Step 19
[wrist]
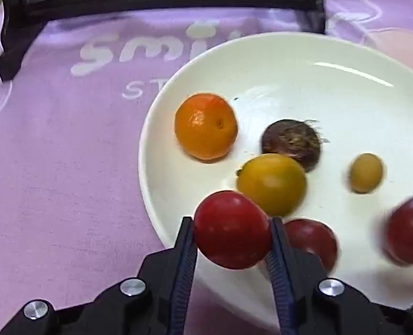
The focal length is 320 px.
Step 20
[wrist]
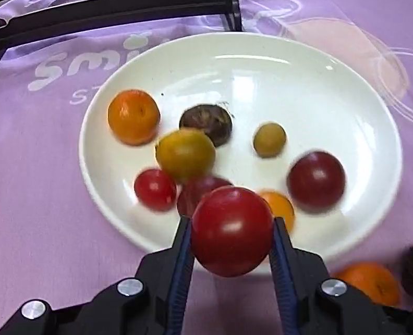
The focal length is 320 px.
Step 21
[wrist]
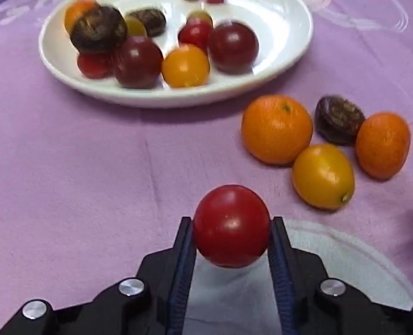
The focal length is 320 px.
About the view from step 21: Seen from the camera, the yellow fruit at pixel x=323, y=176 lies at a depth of 16.9 centimeters.
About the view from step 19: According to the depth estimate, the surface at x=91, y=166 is 22.6 centimeters from the camera.
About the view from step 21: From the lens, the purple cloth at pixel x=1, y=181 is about 19.8 centimeters away.
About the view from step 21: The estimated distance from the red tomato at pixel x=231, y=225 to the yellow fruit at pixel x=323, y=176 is 8.4 centimeters.
